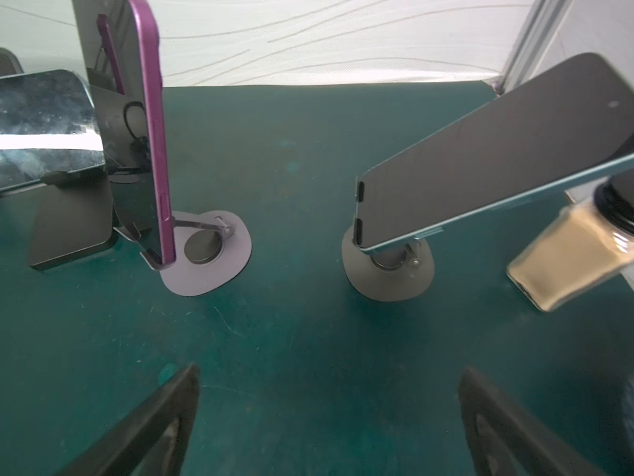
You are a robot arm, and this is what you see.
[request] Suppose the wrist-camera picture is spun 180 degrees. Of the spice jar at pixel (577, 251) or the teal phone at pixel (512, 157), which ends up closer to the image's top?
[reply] the spice jar
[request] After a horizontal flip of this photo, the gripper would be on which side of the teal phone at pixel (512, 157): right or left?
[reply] right
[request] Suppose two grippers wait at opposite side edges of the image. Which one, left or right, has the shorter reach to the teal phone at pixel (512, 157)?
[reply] right
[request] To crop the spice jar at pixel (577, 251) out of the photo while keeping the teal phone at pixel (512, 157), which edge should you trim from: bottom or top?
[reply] bottom
